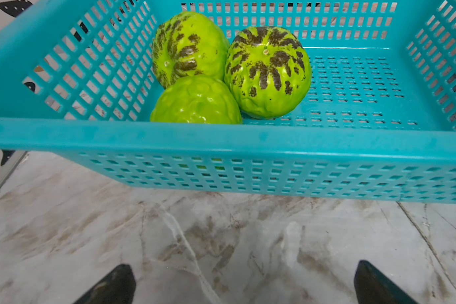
**What lateral correction lines the TCP up with the green custard apple at pixel (268, 69)? Use a full sentence.**
Seen from the wrist camera, the green custard apple at pixel (268, 69) is offset from the fingertips by 18 millimeters right.

**depth from camera for the green custard apple at pixel (268, 69)
Use a full sentence.**
The green custard apple at pixel (268, 69) lies at roughly 165 millimeters from the camera.

**Which direction, up or down in its own view, must the hand go to point right at the green custard apple at pixel (268, 69)? Use a full sentence.**
Judging by the wrist camera, the tool tip reaches alignment with the green custard apple at pixel (268, 69) by moving up.

